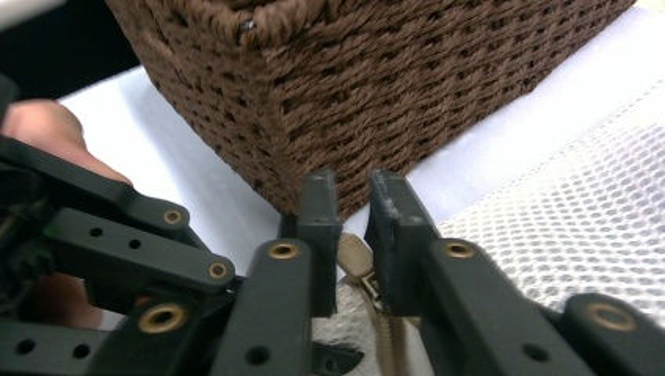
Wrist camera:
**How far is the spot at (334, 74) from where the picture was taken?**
13.0 centimetres.

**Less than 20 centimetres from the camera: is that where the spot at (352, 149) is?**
Yes.

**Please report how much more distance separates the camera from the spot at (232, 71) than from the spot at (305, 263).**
5.6 centimetres.

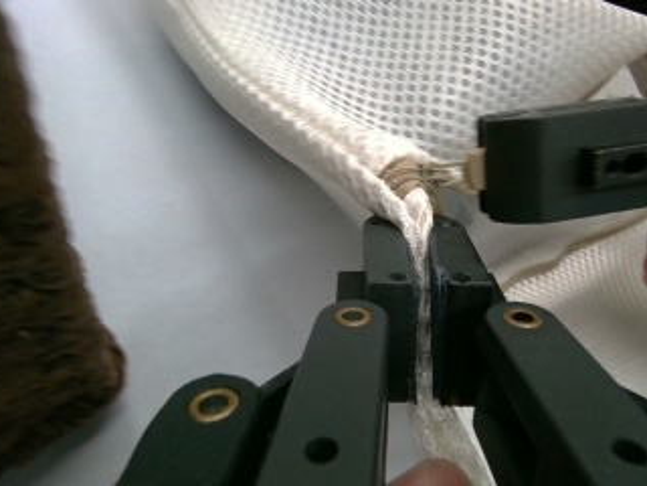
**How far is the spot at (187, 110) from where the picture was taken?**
19.5 centimetres.

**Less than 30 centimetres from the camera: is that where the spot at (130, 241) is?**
Yes.

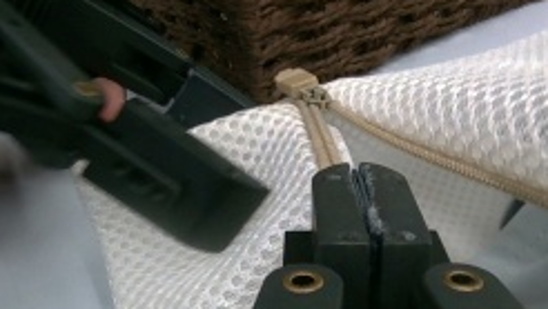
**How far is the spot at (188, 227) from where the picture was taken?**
10.9 centimetres.

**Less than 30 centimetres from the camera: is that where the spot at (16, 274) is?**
Yes.

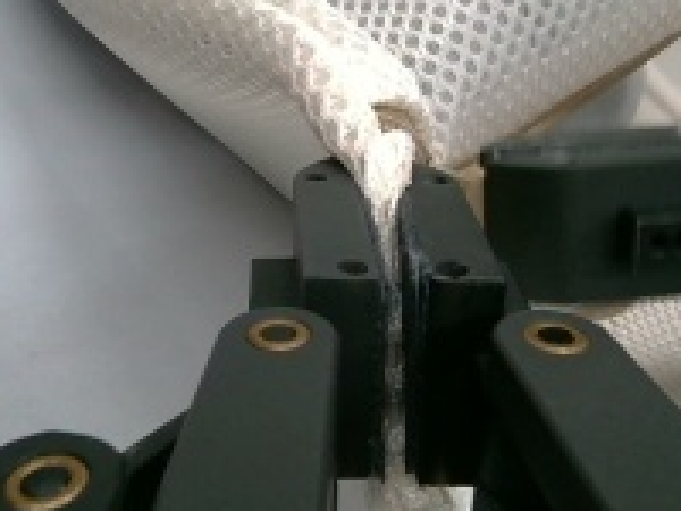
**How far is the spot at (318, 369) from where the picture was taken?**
7.0 centimetres.

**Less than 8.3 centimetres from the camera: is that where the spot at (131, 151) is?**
No.

